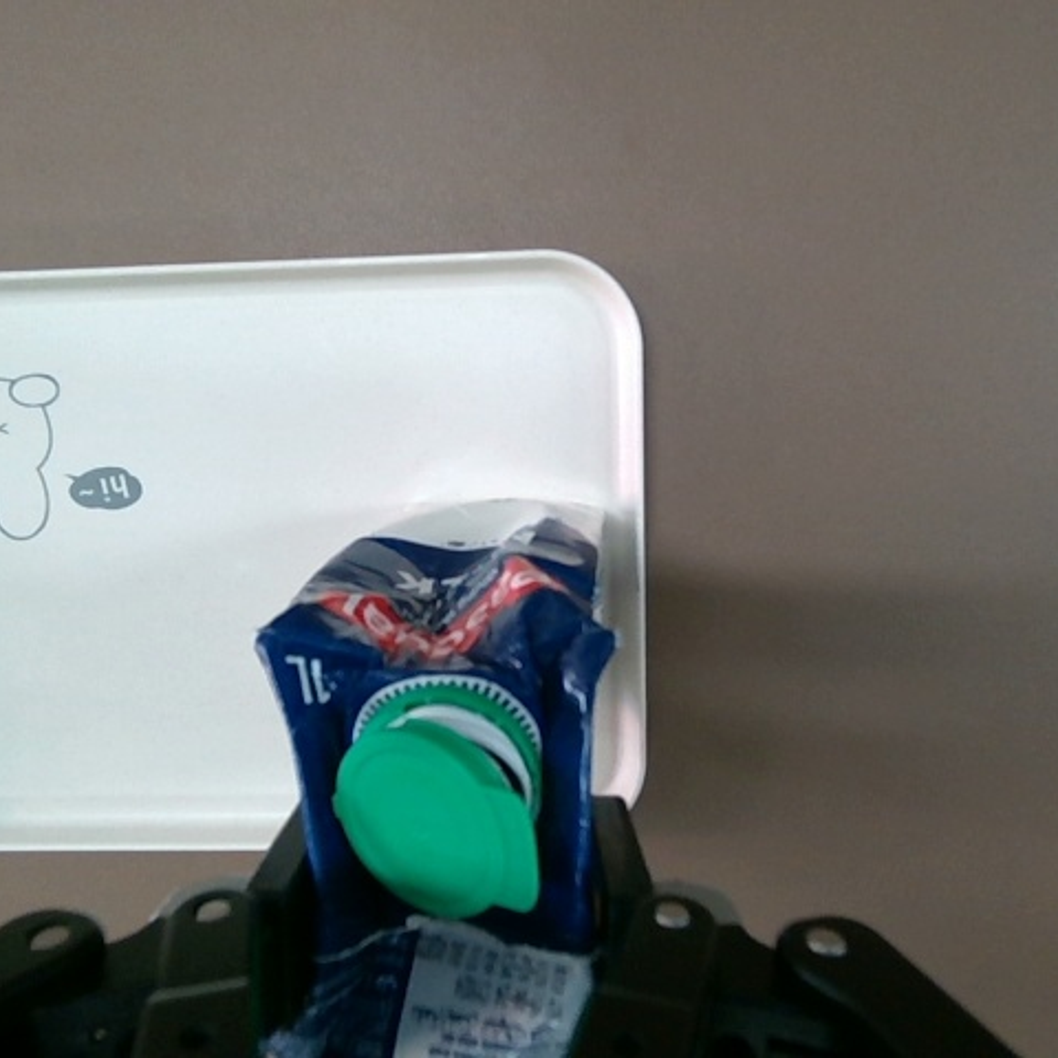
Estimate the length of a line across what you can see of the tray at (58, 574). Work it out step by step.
Physical size ≈ 22.4 cm
Edge pixels: (222, 264), (245, 848)
Size in pixels = √((245 − 222)² + (848 − 264)²) = 584 px
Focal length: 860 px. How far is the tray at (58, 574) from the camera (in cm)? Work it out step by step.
Depth = focal length × physical size ÷ size in pixels = 860 × 22.4 ÷ 584 = 33.0 cm
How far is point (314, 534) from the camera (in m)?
0.321
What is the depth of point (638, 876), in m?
0.128
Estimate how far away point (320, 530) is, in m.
0.321
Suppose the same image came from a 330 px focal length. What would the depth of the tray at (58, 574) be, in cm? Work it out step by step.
Depth = focal length × physical size ÷ size in pixels = 330 × 22.4 ÷ 584 = 12.7 cm
